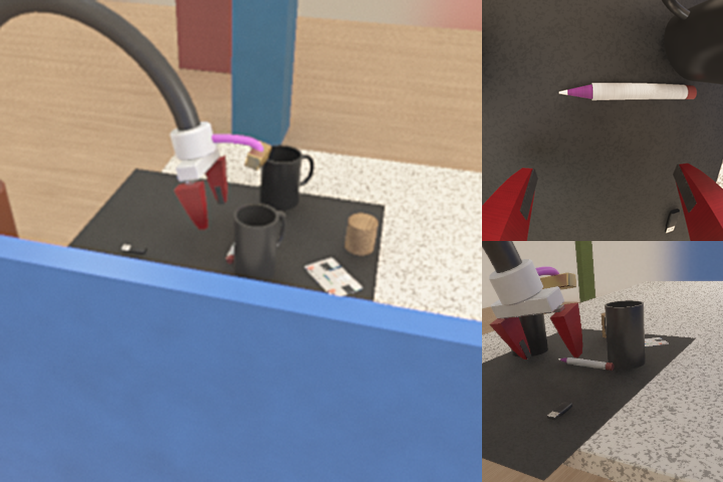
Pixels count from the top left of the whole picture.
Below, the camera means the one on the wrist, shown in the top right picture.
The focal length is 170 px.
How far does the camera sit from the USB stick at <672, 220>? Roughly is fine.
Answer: roughly 183mm
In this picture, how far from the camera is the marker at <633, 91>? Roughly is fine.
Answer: roughly 124mm
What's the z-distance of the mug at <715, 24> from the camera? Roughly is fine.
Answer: roughly 74mm
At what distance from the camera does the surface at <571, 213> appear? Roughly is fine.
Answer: roughly 157mm
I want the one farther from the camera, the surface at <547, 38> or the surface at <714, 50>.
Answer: the surface at <547, 38>
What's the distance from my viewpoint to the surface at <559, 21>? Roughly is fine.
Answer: roughly 112mm
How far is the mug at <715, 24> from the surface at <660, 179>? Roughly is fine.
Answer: roughly 148mm
